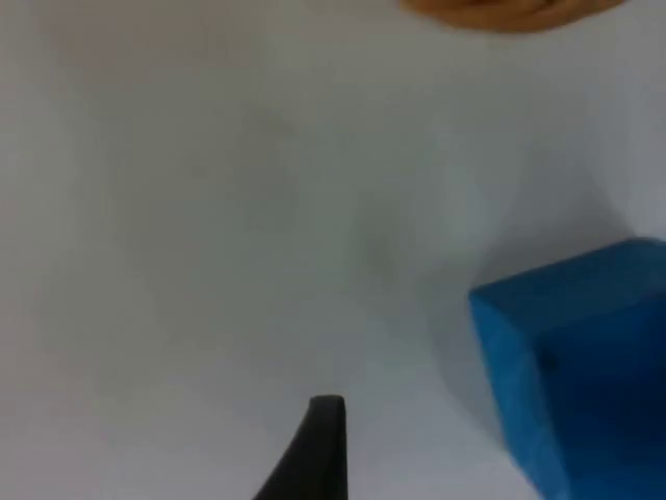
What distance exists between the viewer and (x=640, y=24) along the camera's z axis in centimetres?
16.8

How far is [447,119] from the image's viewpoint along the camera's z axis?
0.551 ft

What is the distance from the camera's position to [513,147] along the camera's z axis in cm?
17.0

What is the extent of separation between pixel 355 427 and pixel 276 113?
8.7cm

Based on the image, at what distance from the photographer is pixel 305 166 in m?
0.167

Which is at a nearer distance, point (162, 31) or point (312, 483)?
point (312, 483)

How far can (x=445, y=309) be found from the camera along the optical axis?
0.174m

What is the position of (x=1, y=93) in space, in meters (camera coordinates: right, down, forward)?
(-0.084, -0.042, 0.161)

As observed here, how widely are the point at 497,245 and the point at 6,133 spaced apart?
0.130 metres

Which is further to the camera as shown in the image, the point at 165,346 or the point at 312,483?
the point at 165,346

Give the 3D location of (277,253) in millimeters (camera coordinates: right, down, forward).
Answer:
(-16, -2, 169)

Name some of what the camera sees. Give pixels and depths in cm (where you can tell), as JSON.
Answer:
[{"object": "basket", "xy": [509, 14]}, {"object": "blue cube", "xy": [579, 369], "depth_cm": 13.8}]

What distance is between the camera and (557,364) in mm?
138

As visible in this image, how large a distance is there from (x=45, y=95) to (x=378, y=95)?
8.4 centimetres

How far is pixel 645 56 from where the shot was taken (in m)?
0.169

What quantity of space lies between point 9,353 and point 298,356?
7.5 cm

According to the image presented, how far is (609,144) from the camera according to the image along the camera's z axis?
0.561ft

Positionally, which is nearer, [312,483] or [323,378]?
[312,483]
